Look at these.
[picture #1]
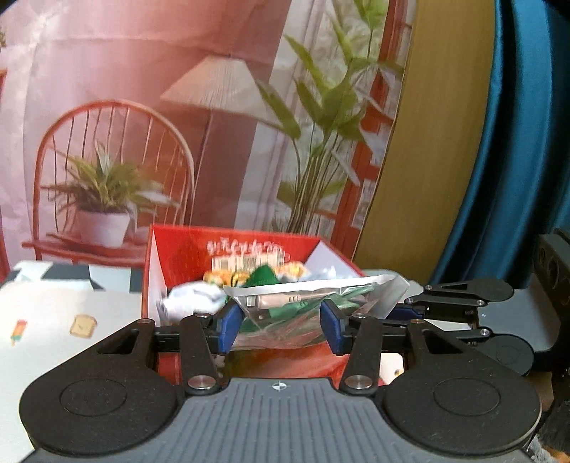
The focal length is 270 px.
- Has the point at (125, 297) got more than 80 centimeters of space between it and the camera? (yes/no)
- no
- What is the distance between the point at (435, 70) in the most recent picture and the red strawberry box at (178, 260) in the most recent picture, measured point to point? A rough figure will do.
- approx. 83 centimeters
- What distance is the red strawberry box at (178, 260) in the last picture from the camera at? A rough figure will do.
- approx. 39 centimeters
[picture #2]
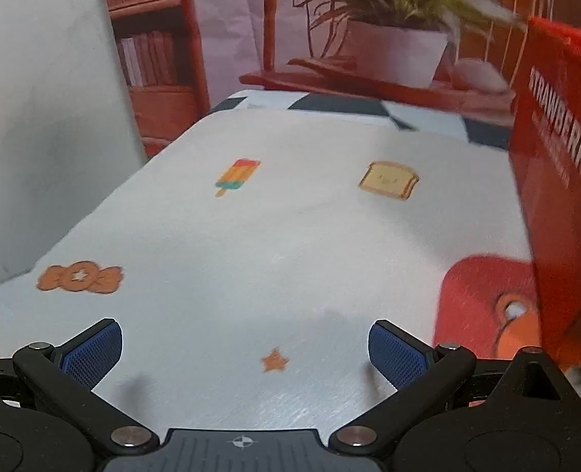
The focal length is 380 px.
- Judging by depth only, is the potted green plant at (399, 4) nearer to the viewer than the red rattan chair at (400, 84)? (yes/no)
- yes
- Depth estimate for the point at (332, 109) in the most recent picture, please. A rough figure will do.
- approx. 38 centimeters
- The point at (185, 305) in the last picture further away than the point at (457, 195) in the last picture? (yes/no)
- no
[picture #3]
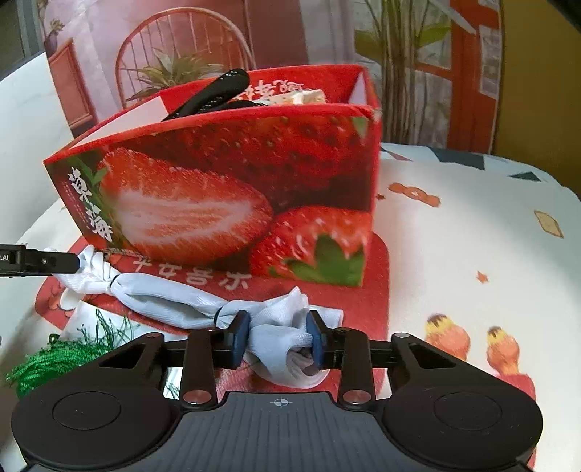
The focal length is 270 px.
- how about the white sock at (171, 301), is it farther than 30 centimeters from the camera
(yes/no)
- no
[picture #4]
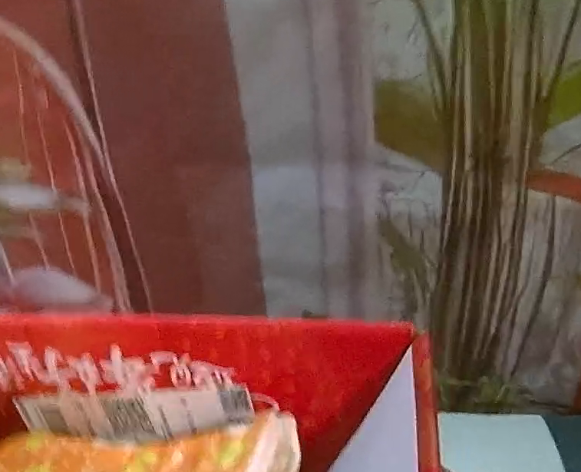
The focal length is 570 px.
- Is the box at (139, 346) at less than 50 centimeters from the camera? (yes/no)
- yes
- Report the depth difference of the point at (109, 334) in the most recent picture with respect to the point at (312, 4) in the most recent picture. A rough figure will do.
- approx. -13 centimeters
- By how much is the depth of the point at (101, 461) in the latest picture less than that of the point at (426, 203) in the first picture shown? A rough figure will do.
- 46 centimeters
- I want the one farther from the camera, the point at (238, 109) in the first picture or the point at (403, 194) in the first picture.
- the point at (403, 194) in the first picture
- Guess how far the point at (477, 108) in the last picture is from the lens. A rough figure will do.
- approx. 39 centimeters
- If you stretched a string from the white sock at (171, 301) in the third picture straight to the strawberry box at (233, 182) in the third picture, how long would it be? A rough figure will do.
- approx. 9 centimeters
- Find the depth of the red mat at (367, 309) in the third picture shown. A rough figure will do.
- approx. 18 centimeters
